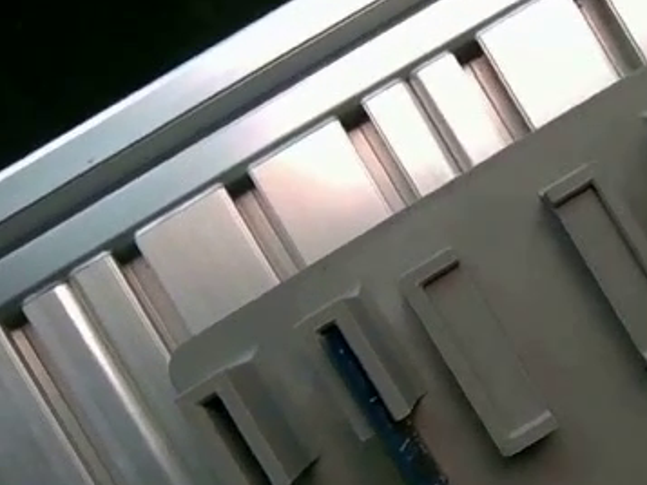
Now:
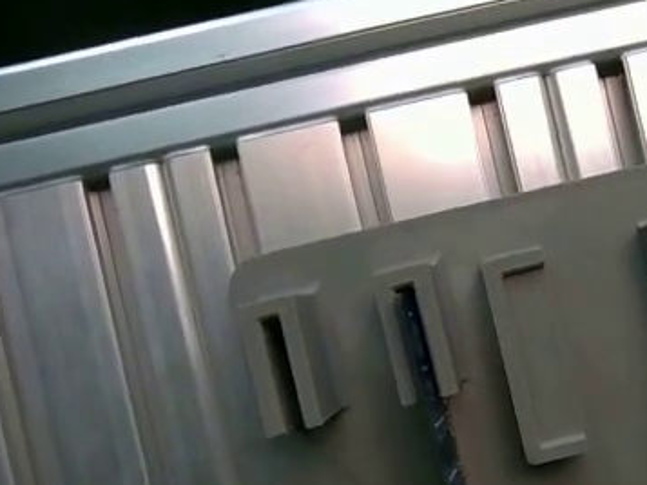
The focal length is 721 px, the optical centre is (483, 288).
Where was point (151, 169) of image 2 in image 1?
[61, 290]
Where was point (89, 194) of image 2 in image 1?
[11, 333]
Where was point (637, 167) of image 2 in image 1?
[522, 139]
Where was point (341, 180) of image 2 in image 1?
[245, 241]
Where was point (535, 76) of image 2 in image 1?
[399, 83]
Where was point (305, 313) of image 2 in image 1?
[246, 382]
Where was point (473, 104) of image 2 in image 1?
[350, 128]
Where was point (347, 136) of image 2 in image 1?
[240, 198]
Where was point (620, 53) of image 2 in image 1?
[473, 34]
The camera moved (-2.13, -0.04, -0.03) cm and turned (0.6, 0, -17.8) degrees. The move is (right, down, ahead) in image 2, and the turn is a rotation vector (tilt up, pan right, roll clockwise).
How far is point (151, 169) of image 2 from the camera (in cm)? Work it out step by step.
In image 1: (61, 290)
Lens distortion: small
Corrected for the turn = (61, 290) rotated by (-0.6, 0, 17.8) degrees = (80, 168)
Parallax in x = 80 − 151 = -71 px
Pixels from centre = 80 − 483 = -403 px
Depth = (focal length × move right − pixels from centre × move ahead) ÷ parallax = (721 × (-2.13) − (-403) × (-0.03)) ÷ (-71) = (-1535.73 − 12.09) ÷ (-71) = -1547.82 ÷ (-71) = 21.8 cm
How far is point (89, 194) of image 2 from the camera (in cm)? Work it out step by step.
In image 1: (11, 333)
Lens distortion: too large to triangulate
Depth by eye ≈ 21.5 cm
